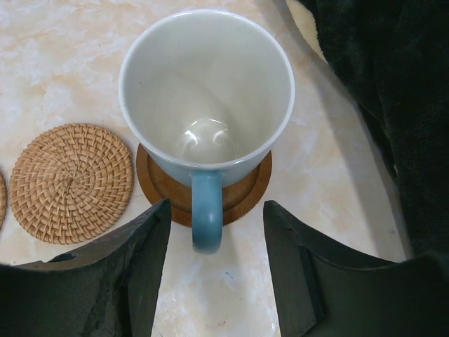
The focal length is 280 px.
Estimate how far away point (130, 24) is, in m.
0.262
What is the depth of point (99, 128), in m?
0.230
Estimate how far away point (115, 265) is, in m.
0.071
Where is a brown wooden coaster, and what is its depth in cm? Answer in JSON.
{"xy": [242, 196], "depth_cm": 21.7}
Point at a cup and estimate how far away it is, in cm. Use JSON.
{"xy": [206, 81], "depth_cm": 18.2}
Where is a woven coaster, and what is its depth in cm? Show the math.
Location: (72, 178)
Edge pixels: (10, 183), (132, 183)
Apparent size = 132 - 10 = 122 px
Actual size: about 9.7 cm
Distance from the camera = focal length * actual size / apparent size = 280 * 9.7 / 122 = 22.3 cm
